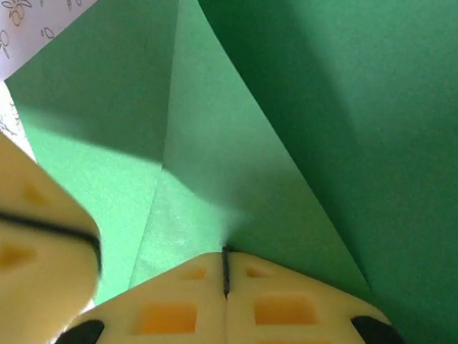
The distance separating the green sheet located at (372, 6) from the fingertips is 2.6 in.
